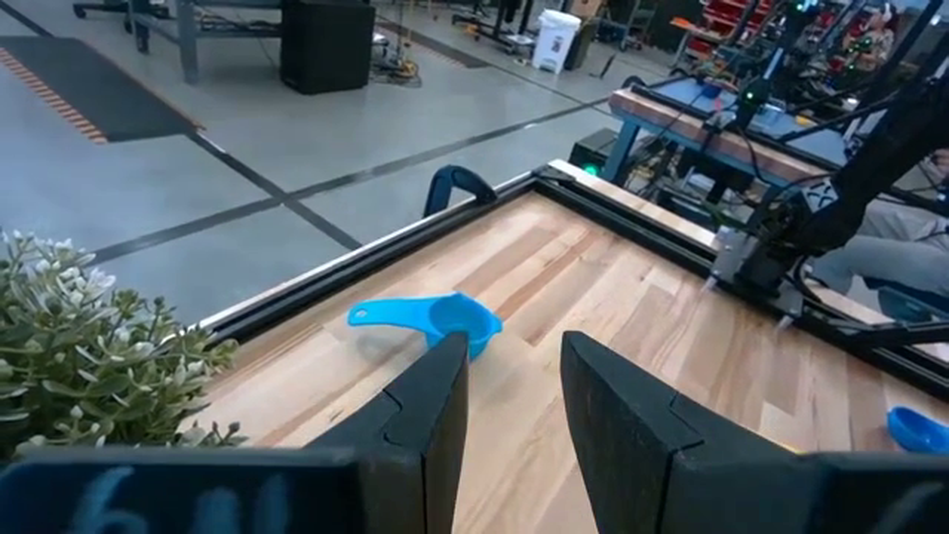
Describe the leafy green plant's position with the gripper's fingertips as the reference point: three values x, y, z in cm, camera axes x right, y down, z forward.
-12.1, 1.1, 3.3

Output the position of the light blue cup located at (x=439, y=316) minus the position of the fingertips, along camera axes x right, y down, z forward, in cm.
-4.5, 2.4, 34.4

